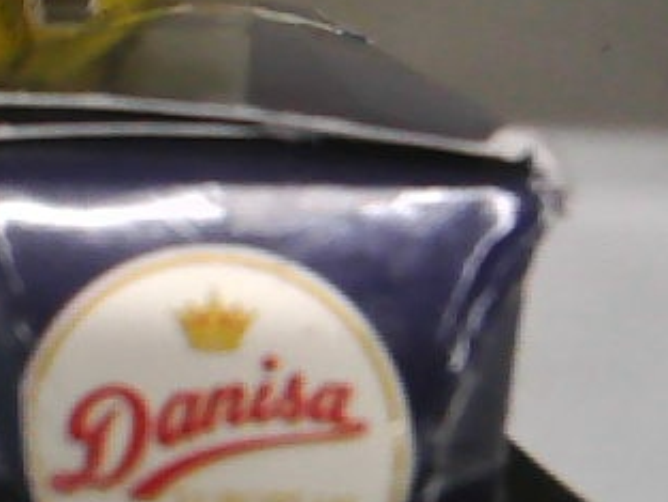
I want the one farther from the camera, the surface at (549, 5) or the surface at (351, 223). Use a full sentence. Given the surface at (549, 5) and the surface at (351, 223), the farther one from the lens is the surface at (549, 5).
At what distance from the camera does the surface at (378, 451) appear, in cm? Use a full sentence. The distance between the lens and the surface at (378, 451) is 7.5 cm.
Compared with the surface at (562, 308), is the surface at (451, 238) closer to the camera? Yes.
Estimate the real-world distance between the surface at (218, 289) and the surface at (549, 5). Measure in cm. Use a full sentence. The segment joining the surface at (218, 289) and the surface at (549, 5) has a length of 44.1 cm.
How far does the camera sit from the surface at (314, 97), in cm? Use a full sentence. The camera sees the surface at (314, 97) at a depth of 8.1 cm.
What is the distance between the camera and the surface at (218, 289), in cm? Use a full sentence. From where the picture was taken, the surface at (218, 289) is about 7.0 cm away.
